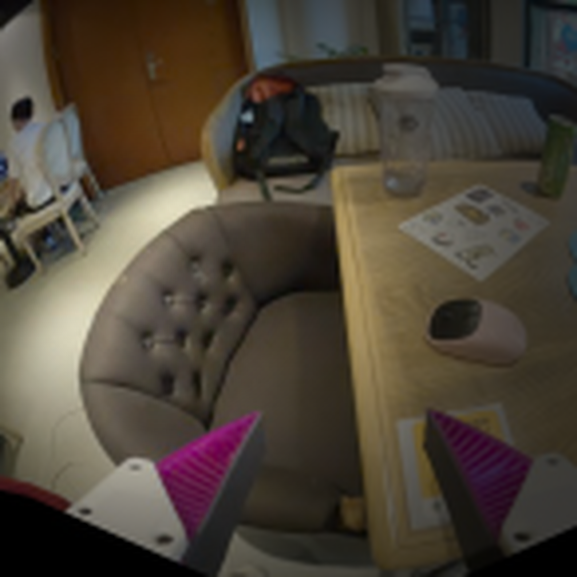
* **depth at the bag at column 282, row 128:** 120.7 cm
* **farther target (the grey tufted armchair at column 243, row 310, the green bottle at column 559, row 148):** the grey tufted armchair
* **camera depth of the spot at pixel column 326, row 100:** 131.9 cm
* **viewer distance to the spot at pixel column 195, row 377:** 60.1 cm
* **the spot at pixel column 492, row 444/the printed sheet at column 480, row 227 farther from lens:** the printed sheet at column 480, row 227
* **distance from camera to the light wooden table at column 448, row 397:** 28.0 cm
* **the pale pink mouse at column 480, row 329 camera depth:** 28.6 cm
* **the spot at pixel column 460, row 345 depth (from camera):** 29.7 cm
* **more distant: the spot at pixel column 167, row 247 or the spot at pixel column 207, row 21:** the spot at pixel column 207, row 21
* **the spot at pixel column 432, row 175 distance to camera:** 56.9 cm
